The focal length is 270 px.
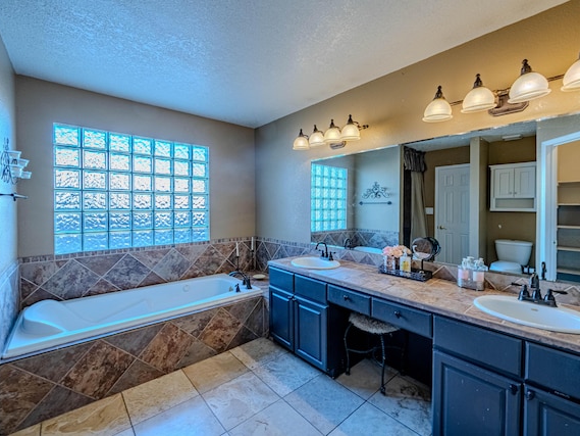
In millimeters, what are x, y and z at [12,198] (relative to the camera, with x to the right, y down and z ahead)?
(-2174, -152, 2262)

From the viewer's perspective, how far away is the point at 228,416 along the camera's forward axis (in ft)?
6.16

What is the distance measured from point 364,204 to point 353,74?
3.87 ft

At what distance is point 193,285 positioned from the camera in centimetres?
335

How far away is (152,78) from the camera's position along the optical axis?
2499mm

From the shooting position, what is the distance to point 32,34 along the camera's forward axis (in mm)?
1922

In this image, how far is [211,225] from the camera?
144 inches

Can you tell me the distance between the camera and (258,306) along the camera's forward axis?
2.96 metres

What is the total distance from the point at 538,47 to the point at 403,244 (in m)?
1.55

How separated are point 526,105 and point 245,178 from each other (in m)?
3.15

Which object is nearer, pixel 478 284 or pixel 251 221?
pixel 478 284

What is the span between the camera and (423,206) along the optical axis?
2.20 meters

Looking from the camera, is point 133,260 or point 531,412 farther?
point 133,260

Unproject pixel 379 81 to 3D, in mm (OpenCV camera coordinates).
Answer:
(814, -1231, 2428)

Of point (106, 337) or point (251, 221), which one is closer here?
point (106, 337)

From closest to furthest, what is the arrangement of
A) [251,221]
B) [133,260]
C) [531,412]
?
[531,412]
[133,260]
[251,221]

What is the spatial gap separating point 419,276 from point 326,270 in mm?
755

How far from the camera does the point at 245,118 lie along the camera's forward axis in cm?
359

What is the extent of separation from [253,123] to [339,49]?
77.6 inches

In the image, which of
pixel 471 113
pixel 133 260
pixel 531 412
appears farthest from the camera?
pixel 133 260

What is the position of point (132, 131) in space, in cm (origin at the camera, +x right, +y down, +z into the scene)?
(-170, -94, 305)

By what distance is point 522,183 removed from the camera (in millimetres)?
1675

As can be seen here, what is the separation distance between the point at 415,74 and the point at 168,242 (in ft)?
10.2
